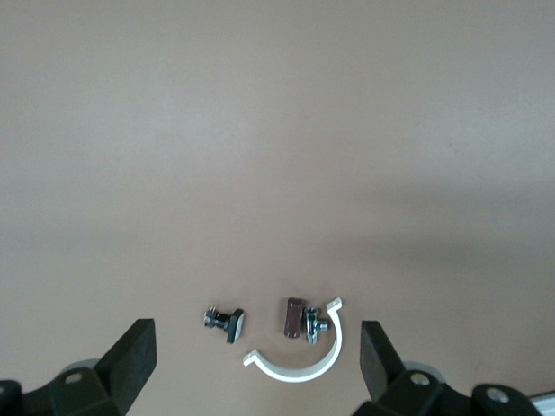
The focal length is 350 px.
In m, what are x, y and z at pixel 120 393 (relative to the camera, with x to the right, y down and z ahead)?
(-0.055, 0.065, 0.121)

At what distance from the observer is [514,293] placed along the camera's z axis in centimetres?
57.3

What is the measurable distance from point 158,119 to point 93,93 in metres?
0.11

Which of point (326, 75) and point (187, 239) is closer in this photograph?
point (326, 75)

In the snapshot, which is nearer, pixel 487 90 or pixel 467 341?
pixel 487 90

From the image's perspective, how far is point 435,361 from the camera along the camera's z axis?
597 millimetres

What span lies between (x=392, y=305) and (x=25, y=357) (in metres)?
0.67

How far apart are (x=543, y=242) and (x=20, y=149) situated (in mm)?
878

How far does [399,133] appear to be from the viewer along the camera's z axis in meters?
0.55

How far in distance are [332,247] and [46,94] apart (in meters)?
0.53

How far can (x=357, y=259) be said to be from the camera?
0.58 meters

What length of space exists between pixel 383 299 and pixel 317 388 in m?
0.20

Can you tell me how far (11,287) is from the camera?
2.032 ft

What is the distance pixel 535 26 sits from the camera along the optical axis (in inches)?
20.21

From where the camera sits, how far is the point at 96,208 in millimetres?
591

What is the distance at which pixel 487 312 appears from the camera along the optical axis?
1.901ft

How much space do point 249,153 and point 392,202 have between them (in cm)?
24.4

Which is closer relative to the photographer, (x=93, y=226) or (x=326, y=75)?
(x=326, y=75)

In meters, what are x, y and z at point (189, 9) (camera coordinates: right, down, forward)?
(-0.136, -0.307, 0.536)

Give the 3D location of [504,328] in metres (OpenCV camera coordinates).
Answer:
(0.384, 0.204, 0.582)

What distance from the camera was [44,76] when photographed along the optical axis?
1.846 ft
